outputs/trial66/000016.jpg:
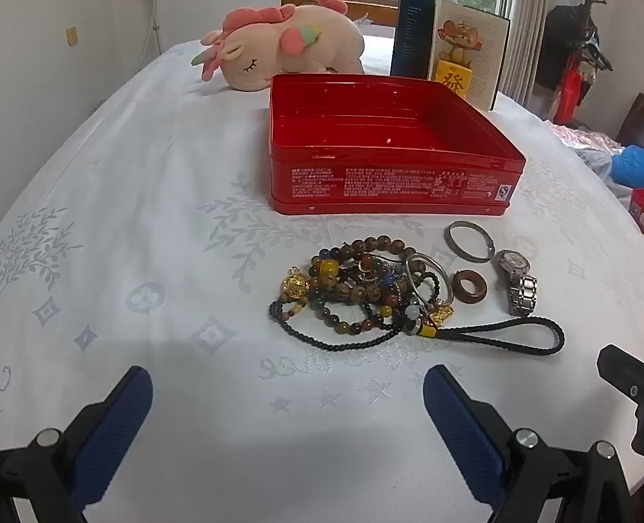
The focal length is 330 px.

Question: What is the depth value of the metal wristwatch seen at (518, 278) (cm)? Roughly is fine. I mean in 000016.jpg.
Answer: 24 cm

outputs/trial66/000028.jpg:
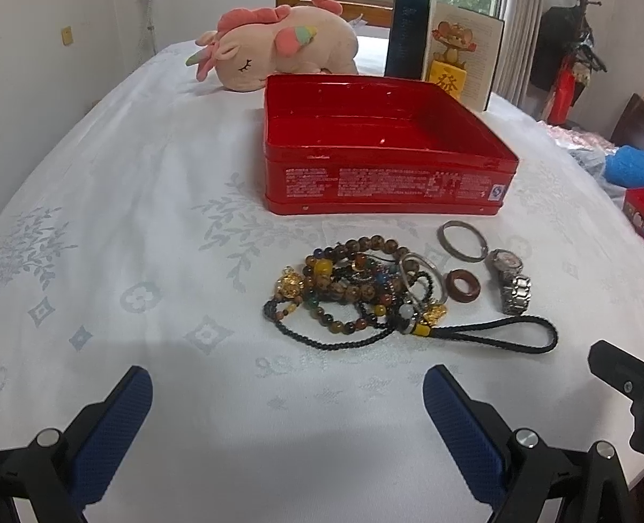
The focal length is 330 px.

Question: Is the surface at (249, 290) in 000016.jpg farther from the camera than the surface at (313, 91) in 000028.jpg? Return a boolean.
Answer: False

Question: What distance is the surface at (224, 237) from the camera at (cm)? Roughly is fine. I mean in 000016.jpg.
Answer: 27 cm

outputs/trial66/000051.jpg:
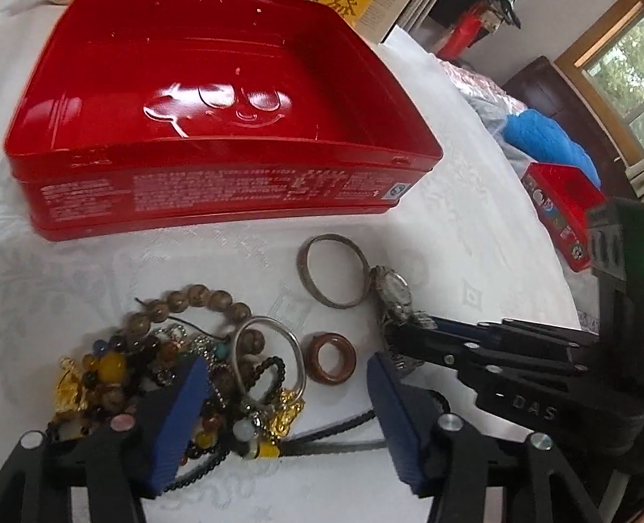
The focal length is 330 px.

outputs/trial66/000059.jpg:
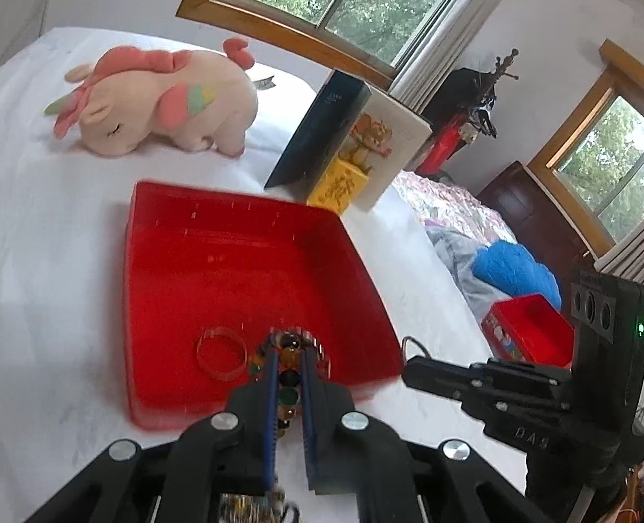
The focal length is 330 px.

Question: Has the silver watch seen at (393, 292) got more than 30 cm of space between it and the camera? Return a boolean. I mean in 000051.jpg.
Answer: False

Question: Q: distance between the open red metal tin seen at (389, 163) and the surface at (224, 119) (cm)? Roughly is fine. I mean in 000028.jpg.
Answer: 29 cm

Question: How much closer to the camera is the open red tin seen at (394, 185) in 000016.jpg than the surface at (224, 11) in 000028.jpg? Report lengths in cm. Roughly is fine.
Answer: 110 cm

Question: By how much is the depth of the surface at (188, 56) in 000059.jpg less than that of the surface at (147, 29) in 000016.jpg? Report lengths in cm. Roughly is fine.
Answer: 95 cm

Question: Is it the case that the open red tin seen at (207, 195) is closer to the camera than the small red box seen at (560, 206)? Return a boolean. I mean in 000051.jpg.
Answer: True

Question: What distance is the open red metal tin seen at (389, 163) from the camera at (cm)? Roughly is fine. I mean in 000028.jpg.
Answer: 26 cm

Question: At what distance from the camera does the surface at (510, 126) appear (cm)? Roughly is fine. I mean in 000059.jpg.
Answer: 232 cm

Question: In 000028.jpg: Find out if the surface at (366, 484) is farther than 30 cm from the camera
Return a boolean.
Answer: False

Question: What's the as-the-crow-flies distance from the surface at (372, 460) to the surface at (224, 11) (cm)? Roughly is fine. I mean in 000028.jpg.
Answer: 201 cm

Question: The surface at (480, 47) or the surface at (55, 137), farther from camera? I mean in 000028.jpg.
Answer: The surface at (55, 137)

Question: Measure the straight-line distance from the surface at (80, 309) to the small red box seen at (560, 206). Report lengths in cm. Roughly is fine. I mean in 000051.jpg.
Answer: 70 cm

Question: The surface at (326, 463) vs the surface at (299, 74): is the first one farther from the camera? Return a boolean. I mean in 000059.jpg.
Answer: False

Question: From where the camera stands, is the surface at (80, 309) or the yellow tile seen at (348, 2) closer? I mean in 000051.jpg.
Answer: The surface at (80, 309)

